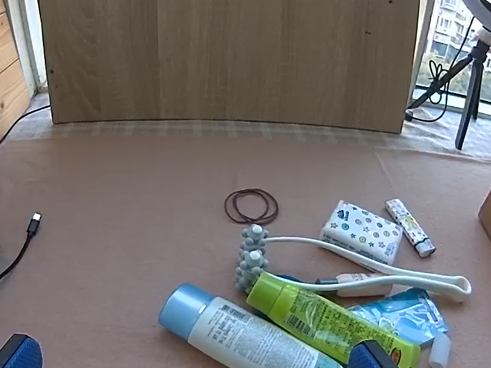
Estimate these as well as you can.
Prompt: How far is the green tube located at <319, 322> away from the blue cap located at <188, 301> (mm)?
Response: ~102 millimeters

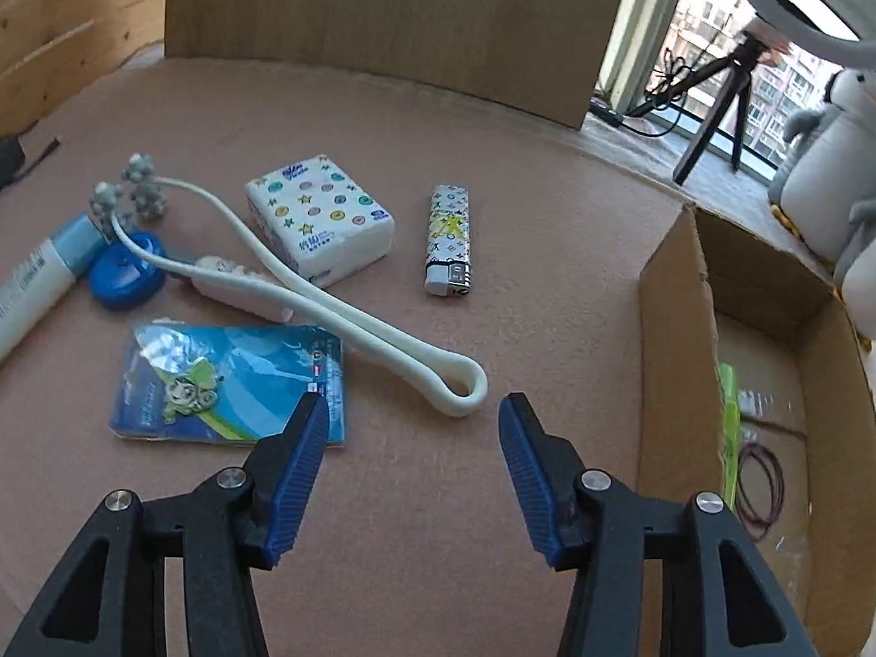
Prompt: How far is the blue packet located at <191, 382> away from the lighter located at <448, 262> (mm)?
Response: ~141 millimeters

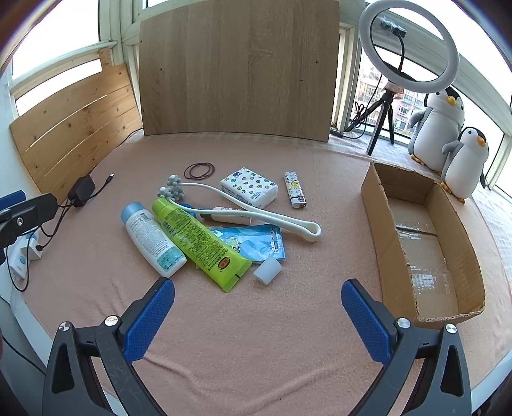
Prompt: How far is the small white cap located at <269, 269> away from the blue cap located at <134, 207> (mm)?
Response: ~220 millimeters

